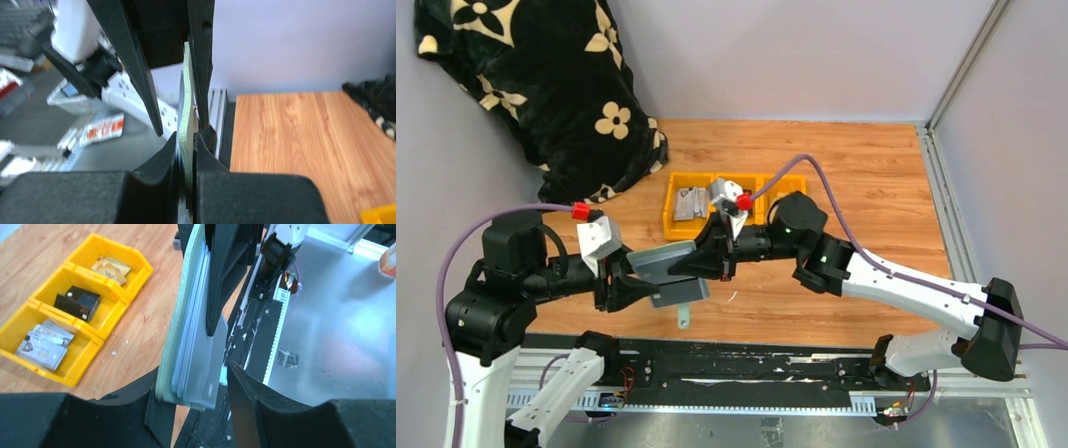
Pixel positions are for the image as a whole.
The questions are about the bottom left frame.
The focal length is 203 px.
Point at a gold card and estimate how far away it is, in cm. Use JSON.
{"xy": [112, 266], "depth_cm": 57.0}
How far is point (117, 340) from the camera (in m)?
0.504
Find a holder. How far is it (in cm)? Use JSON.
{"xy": [187, 331], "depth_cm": 10.3}
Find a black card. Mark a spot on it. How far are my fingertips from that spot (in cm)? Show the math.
Where the fingertips would meet: at (200, 363), depth ~ 14.9 cm
Black card: at (77, 303), depth ~ 49.2 cm
Ahead = object depth - fingertip depth = 49.2 - 14.9 = 34.3 cm
Right of the fingertips ~ -30.5 cm
Down from the fingertips ~ -10.3 cm
Total distance = sqrt(ahead**2 + right**2 + down**2) = sqrt(34.3**2 + (-30.5)**2 + (-10.3)**2) = 47.0 cm
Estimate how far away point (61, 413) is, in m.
0.035
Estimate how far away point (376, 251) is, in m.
0.726
